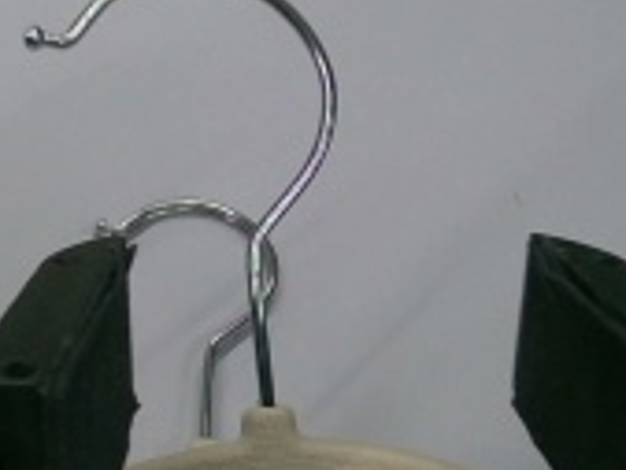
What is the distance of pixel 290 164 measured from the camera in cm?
25.7

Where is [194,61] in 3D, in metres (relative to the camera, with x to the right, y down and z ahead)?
(-0.042, -0.061, 0.279)

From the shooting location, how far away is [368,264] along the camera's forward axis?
0.238 meters

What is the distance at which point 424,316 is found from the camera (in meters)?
0.230

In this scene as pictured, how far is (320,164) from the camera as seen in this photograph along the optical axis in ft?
0.834

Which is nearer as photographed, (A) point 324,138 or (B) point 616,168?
(A) point 324,138

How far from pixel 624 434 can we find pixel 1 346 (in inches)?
2.41

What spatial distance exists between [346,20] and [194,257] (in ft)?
0.416

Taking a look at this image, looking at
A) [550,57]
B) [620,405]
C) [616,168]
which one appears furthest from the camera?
[550,57]

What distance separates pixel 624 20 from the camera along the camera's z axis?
0.337 meters

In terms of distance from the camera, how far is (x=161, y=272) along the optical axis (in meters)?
0.223

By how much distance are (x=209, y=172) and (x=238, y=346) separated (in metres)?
0.062

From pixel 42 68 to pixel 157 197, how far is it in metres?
0.068

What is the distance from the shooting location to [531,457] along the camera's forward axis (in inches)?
8.25

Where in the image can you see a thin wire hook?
(331, 90)

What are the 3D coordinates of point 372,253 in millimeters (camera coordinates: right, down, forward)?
(17, 6, 241)

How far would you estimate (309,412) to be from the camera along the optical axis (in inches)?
8.09

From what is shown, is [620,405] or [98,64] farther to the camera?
[98,64]
